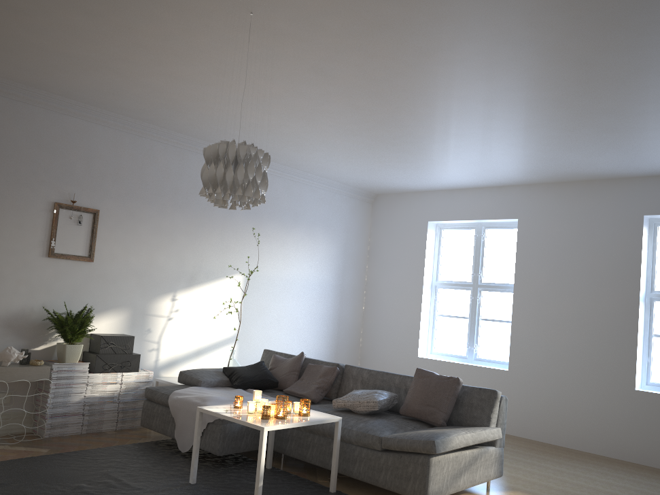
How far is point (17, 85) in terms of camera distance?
4802 millimetres

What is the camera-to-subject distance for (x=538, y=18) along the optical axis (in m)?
3.05

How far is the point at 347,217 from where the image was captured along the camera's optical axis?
7.93 meters

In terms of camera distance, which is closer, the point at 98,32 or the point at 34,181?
the point at 98,32

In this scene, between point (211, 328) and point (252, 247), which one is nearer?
point (211, 328)

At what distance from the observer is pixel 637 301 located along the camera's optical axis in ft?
19.4

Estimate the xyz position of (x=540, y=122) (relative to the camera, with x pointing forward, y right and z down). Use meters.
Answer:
(4.62, 1.61, -0.96)

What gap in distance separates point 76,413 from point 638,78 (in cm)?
483

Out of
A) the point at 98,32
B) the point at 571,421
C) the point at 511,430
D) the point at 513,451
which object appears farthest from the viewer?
the point at 511,430

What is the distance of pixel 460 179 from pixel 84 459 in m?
4.73

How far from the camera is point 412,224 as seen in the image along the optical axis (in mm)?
7817

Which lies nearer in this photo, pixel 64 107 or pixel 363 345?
pixel 64 107

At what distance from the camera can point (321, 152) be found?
6.18m

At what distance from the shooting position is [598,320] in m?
6.13

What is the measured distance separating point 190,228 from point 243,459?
2.46 m

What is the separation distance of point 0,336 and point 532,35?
174 inches

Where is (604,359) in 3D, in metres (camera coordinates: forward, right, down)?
(6.04, 2.76, 1.12)

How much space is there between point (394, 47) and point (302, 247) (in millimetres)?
4018

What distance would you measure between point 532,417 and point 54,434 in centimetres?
470

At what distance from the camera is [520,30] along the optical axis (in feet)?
10.5

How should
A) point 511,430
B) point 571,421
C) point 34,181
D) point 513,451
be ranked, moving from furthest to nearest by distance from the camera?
point 511,430
point 571,421
point 513,451
point 34,181

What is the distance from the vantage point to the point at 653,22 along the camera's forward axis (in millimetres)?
2980

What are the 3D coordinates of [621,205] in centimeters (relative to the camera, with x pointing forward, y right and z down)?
(612, 296, -43)
